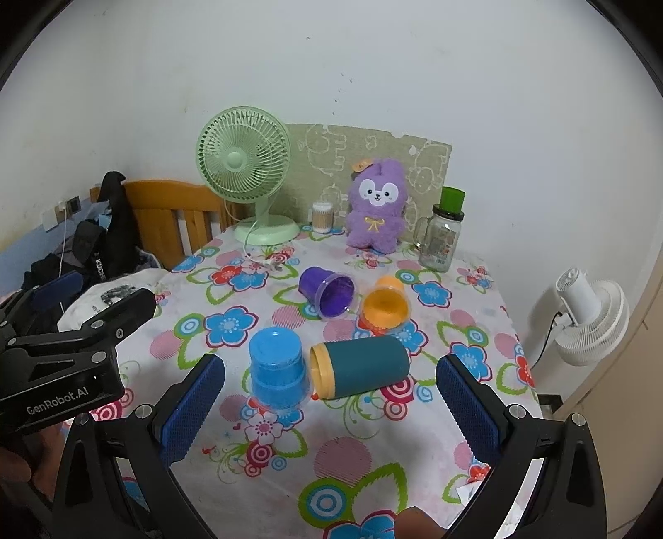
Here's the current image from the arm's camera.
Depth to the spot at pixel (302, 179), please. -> 656 millimeters.
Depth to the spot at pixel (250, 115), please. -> 401 millimeters.
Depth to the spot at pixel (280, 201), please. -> 703 millimeters.
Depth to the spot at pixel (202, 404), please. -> 85 millimeters.
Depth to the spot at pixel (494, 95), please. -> 401 millimeters.
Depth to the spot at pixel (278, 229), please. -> 622 millimeters.
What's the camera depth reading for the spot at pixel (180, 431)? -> 65 millimeters.
